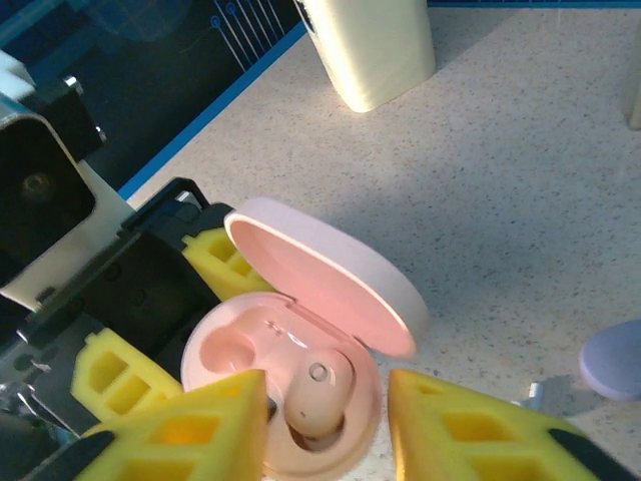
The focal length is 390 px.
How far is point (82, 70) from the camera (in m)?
0.56
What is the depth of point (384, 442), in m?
0.27
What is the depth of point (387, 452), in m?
0.27
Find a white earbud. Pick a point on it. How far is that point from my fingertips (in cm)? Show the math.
Where the fingertips would meet: pixel (327, 390), depth ≈ 9.3 cm
White earbud: pixel (316, 398), depth ≈ 9.5 cm
Forward = object depth - fingertip depth = 9.5 - 9.3 = 0.2 cm
Right of the fingertips ≈ -0.3 cm
Down from the fingertips ≈ 0.3 cm
Distance = sqrt(forward^2 + right^2 + down^2) = sqrt(0.2^2 + (-0.3)^2 + 0.3^2) = 0.5 cm
